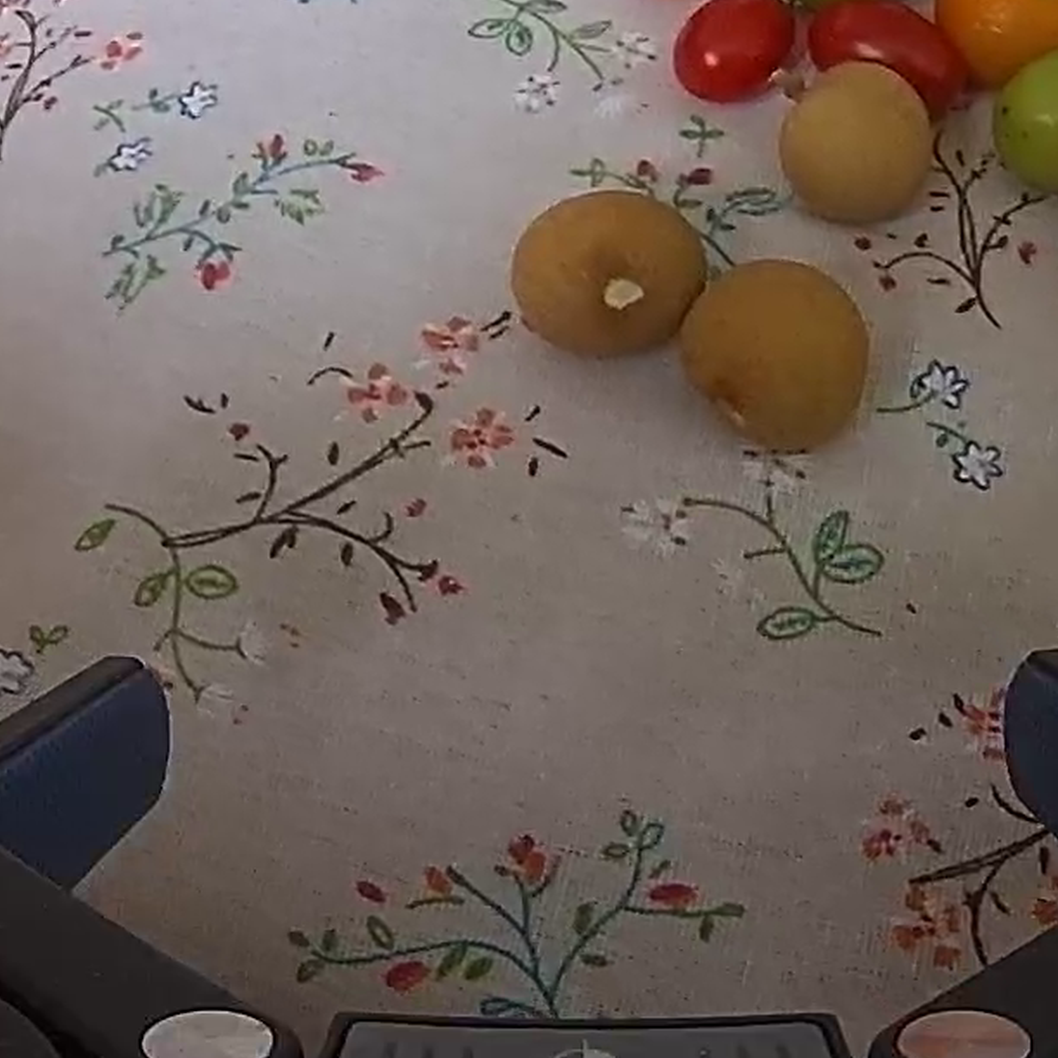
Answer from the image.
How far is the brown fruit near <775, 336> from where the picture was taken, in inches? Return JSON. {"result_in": 7}
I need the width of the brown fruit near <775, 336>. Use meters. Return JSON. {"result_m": 0.03}
